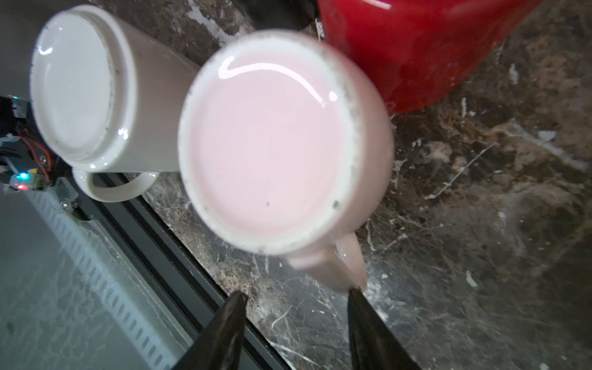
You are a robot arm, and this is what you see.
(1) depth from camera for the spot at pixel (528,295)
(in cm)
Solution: Somewhere near 12.0 cm.
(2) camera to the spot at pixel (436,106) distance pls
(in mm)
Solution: I'd estimate 127 mm.
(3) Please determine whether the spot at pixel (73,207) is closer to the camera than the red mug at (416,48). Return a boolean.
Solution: false
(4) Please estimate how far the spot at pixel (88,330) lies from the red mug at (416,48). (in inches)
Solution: Close to 15.6 in.
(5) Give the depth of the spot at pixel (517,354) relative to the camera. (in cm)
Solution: It's about 12.3 cm away.
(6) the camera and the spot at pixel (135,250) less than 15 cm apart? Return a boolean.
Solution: false
